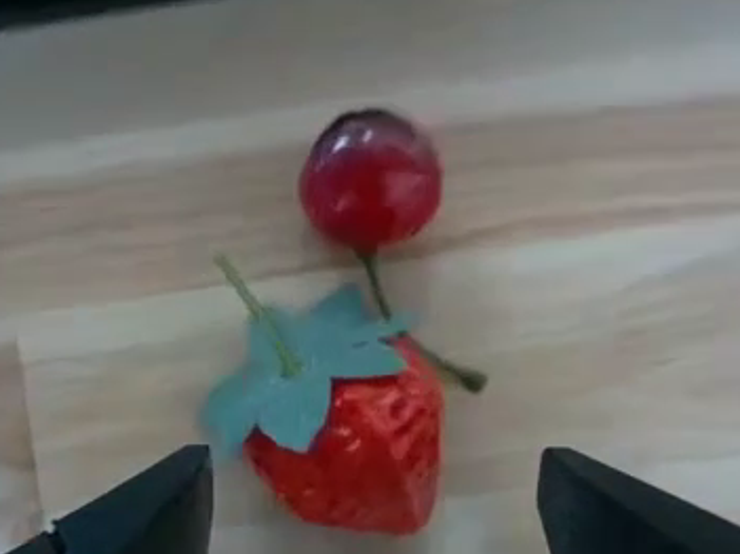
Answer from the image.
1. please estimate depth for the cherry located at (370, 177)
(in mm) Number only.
109
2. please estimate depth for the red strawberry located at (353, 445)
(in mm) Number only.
98
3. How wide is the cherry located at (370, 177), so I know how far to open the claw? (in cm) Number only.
2.3
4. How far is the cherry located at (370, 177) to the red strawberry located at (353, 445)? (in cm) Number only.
4.3
